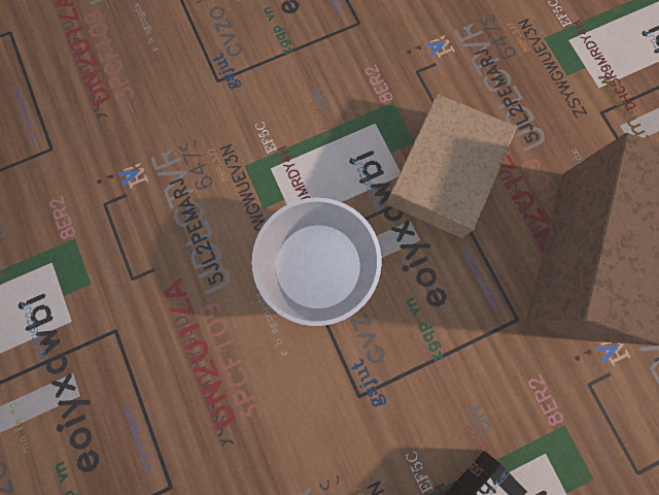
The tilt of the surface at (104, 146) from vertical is 90 deg.
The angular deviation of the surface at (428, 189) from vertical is 90 deg.
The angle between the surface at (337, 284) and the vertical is 90 deg.
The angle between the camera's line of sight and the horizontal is 79 deg.
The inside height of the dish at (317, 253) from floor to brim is 29 millimeters.
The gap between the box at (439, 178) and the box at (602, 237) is 51 millimeters.
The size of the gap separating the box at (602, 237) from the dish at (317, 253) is 111 millimeters.
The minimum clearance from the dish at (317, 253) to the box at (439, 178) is 28 millimeters.
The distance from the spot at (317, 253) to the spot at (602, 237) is 177 millimeters.
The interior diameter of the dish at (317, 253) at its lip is 79 millimeters.
